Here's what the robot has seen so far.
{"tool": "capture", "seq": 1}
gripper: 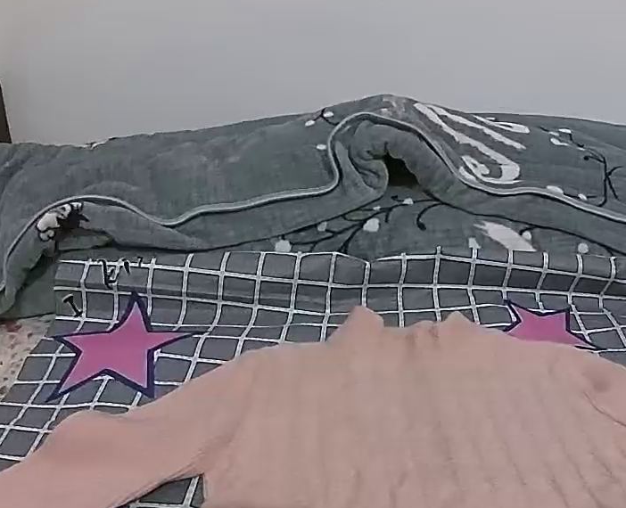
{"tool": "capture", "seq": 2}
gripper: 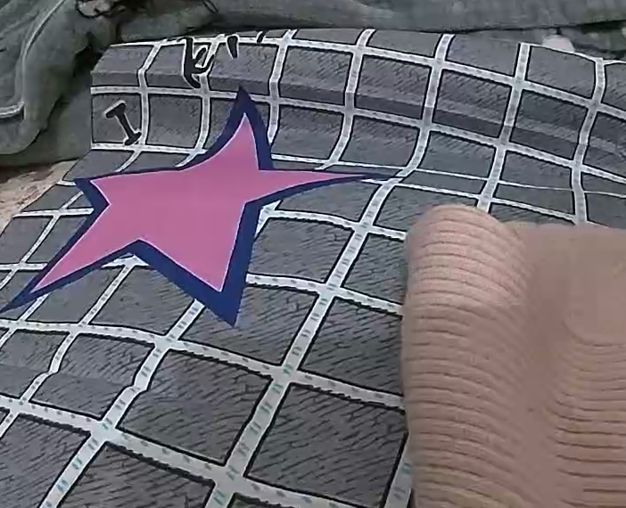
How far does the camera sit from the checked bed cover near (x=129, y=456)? 5.4 in
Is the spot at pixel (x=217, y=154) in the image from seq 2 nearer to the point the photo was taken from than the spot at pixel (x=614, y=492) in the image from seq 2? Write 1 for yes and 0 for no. 0
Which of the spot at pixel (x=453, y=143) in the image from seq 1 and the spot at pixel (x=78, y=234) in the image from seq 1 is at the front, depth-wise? the spot at pixel (x=78, y=234) in the image from seq 1
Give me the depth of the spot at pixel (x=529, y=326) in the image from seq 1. 22.7 in
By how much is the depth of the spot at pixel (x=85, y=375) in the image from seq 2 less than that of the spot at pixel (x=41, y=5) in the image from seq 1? 33.6 in
